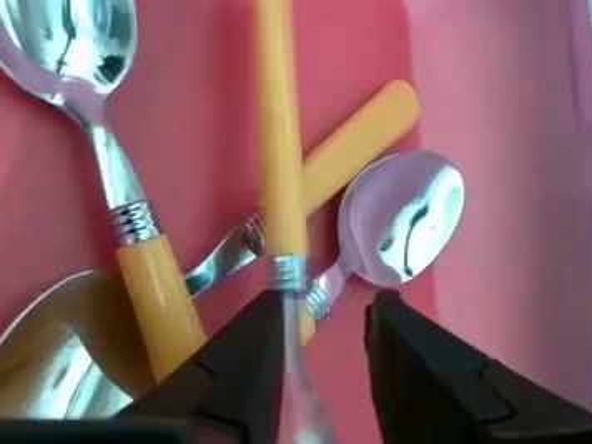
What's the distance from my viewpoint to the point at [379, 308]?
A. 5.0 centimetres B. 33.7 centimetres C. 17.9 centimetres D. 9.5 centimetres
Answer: D
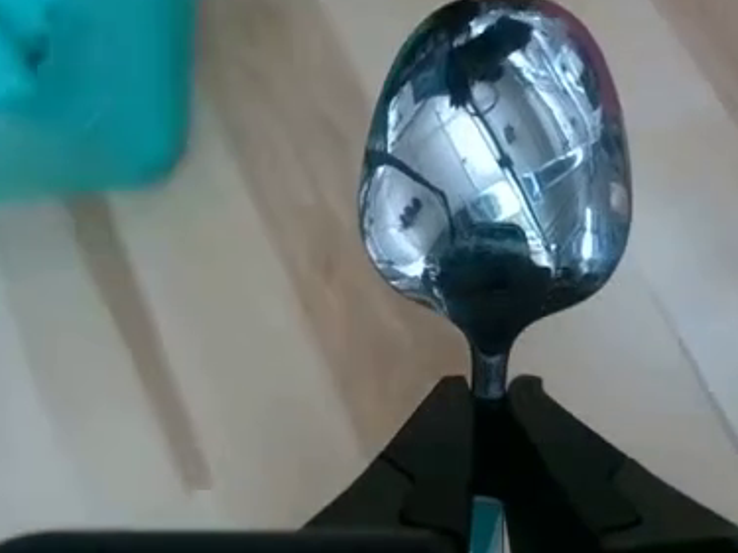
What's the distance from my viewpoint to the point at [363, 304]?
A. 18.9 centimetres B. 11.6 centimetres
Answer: A
